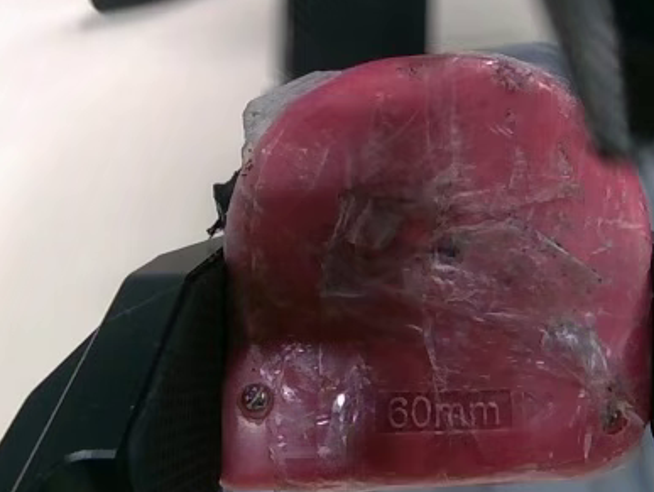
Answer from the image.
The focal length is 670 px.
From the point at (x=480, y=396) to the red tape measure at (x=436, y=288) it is 1.5 centimetres.
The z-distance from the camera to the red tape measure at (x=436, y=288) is 8.4 centimetres.
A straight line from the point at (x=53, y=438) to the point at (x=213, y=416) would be 2.7 centimetres long.
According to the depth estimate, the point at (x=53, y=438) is 6.2 centimetres from the camera.
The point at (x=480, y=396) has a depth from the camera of 8.4 centimetres.
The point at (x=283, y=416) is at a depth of 8.6 centimetres.
